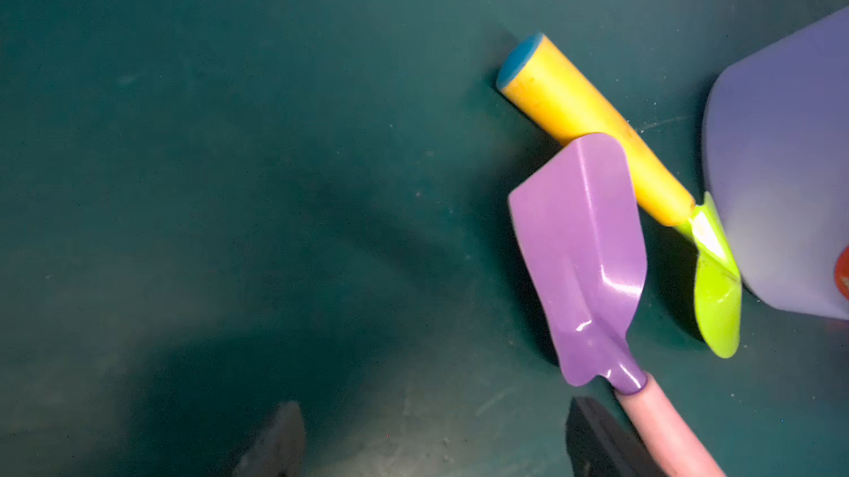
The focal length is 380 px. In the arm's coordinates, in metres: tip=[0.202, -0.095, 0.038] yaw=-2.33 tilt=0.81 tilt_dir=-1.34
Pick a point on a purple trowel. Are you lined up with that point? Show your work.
Purple trowel: pixel (573, 205)
Spot straight below the gripper: (394, 378)
Error right in the image ≈ 0.065 m
Error up in the image ≈ 0.052 m
Image right, in the arm's axes = (cos(yaw), sin(yaw)) = (cos(-2.33), sin(-2.33)) = (-0.688, -0.725)
Image up, in the arm's axes = (-sin(yaw), cos(yaw)) = (0.725, -0.688)
Move = error right · image right + error up · image up = 0.065 · (-0.688, -0.725) + 0.052 · (0.725, -0.688) = (-0.007, -0.083) m
New position = tip + move = (0.202, -0.095) + (-0.007, -0.083) = (0.195, -0.178) m
Distance to move = √((-0.007)² + (-0.083)²) = 0.083 m
Lined up (within 0.02 m)? 0.083 ≥ 0.02, so no
